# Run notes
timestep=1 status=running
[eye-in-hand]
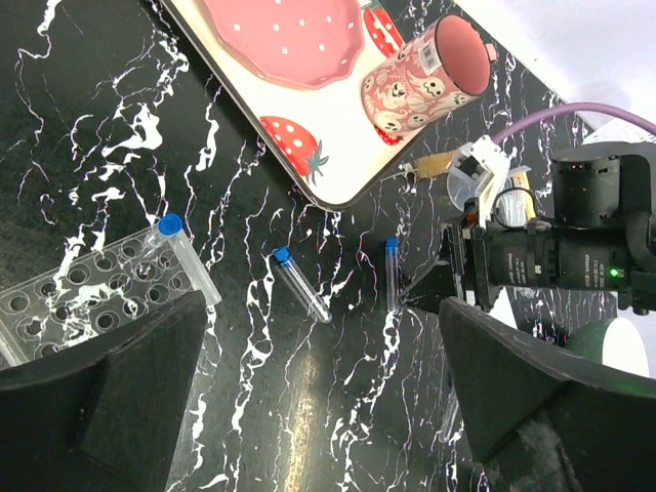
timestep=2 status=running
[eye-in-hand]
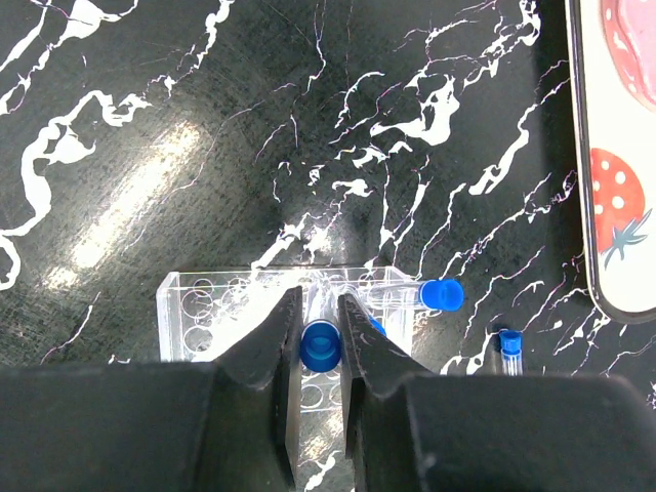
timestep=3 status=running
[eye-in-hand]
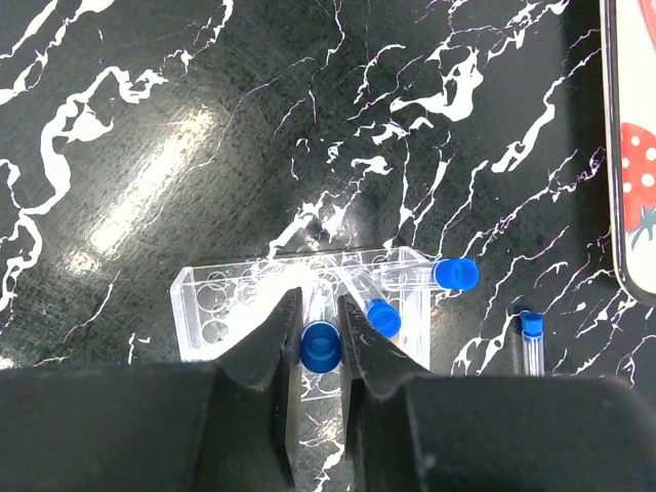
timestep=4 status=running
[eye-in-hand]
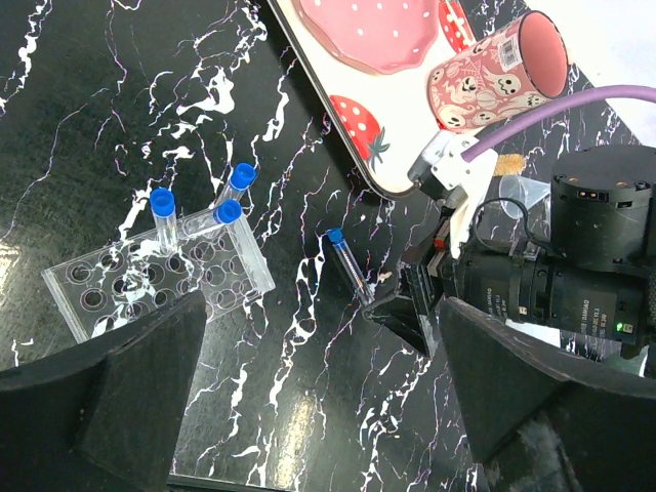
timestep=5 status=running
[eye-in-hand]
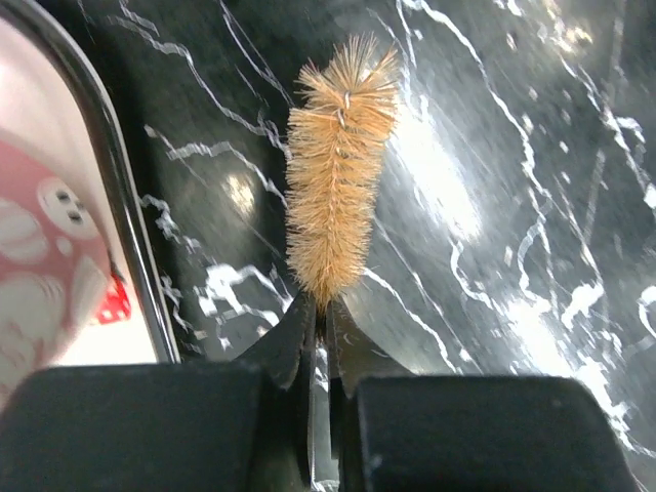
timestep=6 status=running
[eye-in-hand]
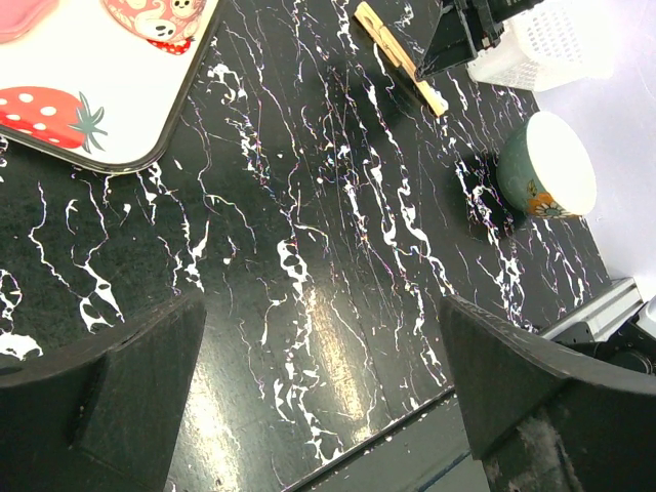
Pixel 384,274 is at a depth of 43.4 centimeters.
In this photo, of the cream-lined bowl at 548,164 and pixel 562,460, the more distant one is the cream-lined bowl at 548,164.
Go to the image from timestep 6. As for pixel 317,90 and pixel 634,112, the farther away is pixel 634,112.
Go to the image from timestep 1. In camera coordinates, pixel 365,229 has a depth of 44.9 centimeters.
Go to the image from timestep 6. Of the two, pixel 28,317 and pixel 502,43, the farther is pixel 502,43.
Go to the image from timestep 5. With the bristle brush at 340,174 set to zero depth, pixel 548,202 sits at 4.2 centimeters.
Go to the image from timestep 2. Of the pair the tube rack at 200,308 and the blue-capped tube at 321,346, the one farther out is the tube rack.
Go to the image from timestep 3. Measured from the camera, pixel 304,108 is 21.3 centimeters away.
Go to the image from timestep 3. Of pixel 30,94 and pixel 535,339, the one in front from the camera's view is pixel 30,94.
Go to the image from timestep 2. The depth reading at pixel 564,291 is 27.9 centimeters.
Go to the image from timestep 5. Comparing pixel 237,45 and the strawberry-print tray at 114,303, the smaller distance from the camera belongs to pixel 237,45.
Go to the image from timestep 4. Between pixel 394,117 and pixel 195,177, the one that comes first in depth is pixel 195,177.
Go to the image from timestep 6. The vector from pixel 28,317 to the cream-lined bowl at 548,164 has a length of 58.2 centimeters.
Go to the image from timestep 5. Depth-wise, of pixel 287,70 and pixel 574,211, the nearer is pixel 287,70.
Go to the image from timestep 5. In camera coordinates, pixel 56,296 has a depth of 10.8 centimeters.
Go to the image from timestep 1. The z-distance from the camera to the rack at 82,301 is 29.1 centimeters.
